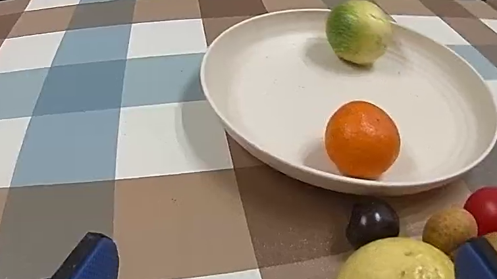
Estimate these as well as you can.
Operator: As the camera sees it, on which side, right or left, is the orange at 361,137 free to be touched without a sideways swipe also catching the red fruit at 496,208?
Robot: left
Operator: A hand reaching in from which edge of the photo is more likely to knock the orange at 361,137, right or left?
Robot: right
Operator: Compared with the orange at 361,137, does the red fruit at 496,208 have more room between it and the photo's top edge?
Robot: yes
Operator: Sorting the orange at 361,137 and the red fruit at 496,208 by pixel row counted from the top, largest first, which ends up first in the list: the orange at 361,137 or the red fruit at 496,208?
Robot: the red fruit
